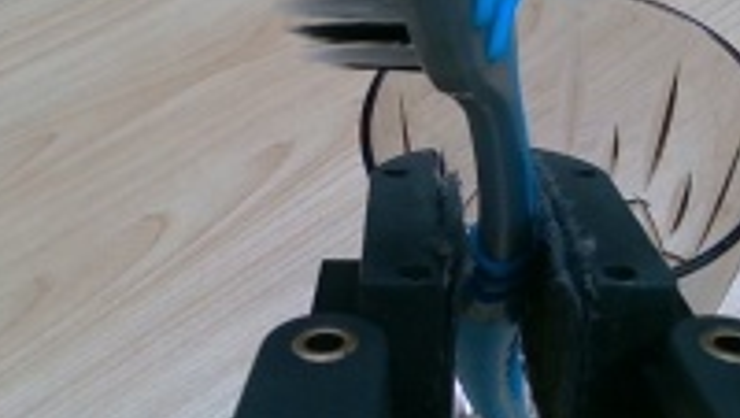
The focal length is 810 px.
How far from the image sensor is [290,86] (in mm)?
307

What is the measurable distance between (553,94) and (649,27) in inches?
1.30

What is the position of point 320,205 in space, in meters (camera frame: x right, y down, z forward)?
(-0.016, -0.002, 0.272)

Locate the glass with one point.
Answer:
(653,127)

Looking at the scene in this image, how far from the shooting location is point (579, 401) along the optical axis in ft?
0.258

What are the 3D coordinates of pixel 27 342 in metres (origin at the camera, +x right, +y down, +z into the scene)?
(-0.105, 0.041, 0.253)

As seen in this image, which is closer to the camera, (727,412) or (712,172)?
(727,412)

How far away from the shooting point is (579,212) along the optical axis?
90 millimetres

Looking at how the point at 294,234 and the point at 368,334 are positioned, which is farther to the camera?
the point at 294,234

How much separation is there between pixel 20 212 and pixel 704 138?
22.6 cm

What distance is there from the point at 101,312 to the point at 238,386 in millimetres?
54

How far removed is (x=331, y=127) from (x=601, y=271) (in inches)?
8.66

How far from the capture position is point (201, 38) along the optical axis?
330mm

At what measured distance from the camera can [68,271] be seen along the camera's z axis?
267 millimetres

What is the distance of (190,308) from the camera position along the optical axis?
0.253 metres

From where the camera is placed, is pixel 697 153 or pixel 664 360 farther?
pixel 697 153

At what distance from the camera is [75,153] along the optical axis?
0.981 ft

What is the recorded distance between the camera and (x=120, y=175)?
0.290 meters
